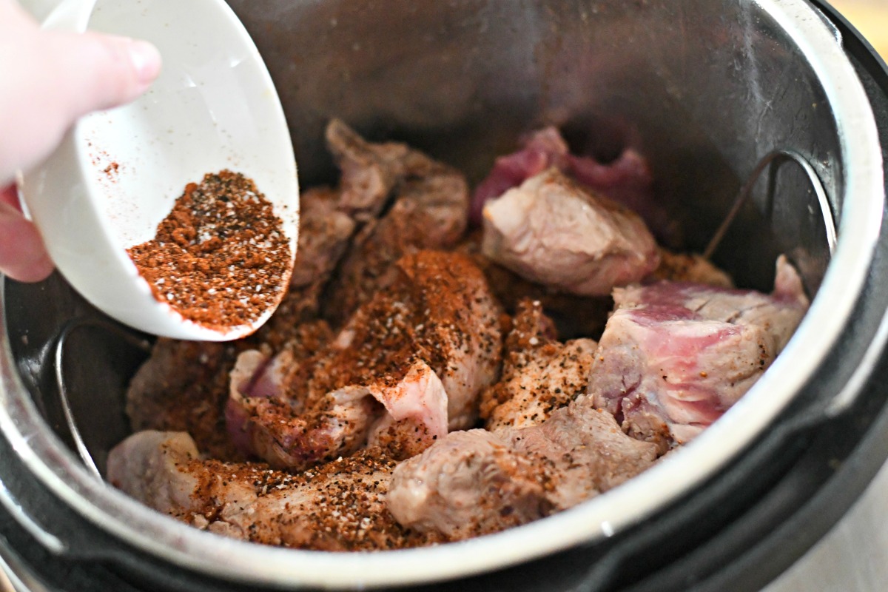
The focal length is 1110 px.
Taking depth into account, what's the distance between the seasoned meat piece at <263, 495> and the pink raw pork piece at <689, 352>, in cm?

13.0

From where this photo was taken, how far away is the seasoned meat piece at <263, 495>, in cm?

32.2

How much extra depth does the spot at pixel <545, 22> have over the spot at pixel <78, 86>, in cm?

13.4

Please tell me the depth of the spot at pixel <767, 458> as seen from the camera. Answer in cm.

26.2

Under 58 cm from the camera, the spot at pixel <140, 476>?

yes

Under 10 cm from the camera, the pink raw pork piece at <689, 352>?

no

